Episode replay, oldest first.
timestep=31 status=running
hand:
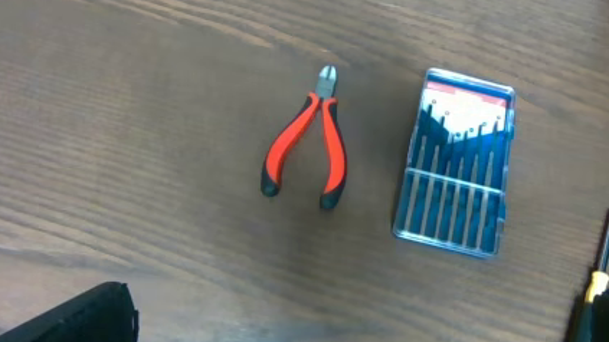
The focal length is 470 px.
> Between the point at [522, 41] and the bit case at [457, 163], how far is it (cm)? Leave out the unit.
13.5
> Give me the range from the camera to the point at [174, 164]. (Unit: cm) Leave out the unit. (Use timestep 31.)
33.4
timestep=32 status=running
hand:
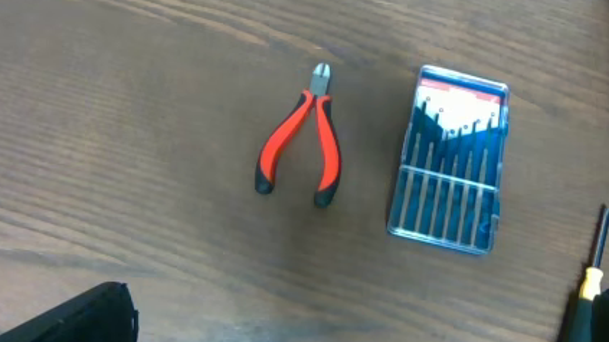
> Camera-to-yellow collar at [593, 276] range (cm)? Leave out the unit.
29.2
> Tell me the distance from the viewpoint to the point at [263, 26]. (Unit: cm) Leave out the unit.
37.2
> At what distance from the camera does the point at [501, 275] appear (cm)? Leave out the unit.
30.2
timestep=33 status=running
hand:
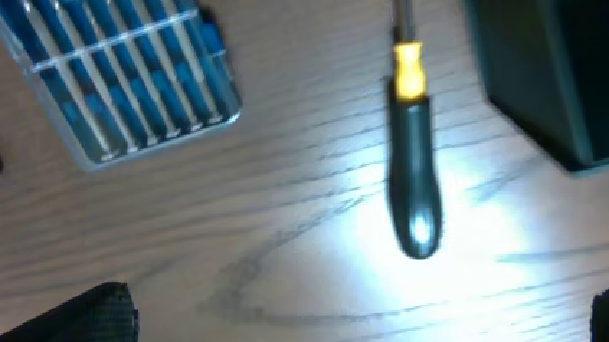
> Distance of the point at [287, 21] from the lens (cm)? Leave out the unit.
19.2
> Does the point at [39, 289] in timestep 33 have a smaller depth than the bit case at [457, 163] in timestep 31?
yes
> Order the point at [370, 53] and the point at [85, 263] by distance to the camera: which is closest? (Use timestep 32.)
point at [85, 263]
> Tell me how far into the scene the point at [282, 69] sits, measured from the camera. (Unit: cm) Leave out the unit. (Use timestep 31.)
36.0
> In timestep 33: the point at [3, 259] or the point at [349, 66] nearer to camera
point at [349, 66]
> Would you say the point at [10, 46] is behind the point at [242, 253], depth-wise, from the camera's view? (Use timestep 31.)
yes
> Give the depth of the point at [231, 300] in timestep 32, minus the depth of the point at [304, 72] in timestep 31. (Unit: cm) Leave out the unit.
-5.7
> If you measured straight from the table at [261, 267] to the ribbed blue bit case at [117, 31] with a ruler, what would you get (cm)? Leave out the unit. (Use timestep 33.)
12.6
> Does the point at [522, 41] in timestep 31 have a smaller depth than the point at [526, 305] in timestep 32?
no
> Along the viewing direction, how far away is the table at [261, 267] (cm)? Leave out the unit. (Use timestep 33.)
24.0
